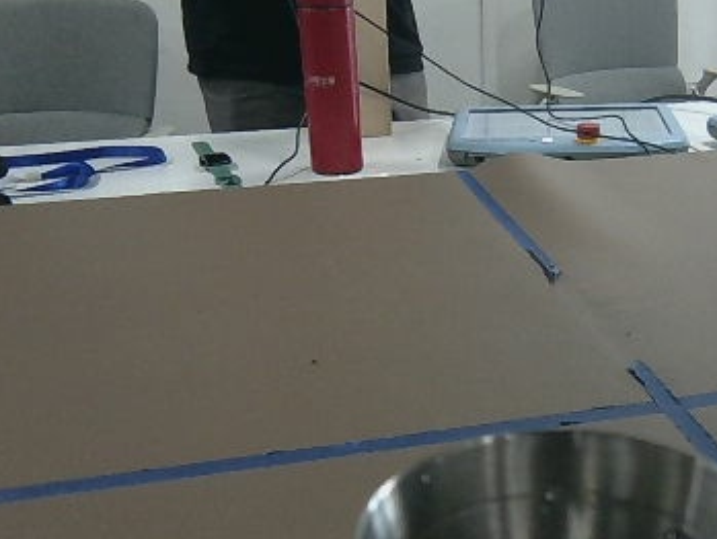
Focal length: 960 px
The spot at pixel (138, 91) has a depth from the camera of 2.15 metres.
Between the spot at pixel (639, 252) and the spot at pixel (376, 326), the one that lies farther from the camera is the spot at pixel (639, 252).
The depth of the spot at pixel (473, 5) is 2.61 metres.
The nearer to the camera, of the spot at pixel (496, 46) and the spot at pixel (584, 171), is the spot at pixel (584, 171).
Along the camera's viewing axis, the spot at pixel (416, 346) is 0.47 metres out.
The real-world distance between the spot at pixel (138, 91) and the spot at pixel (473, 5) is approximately 0.96 metres.
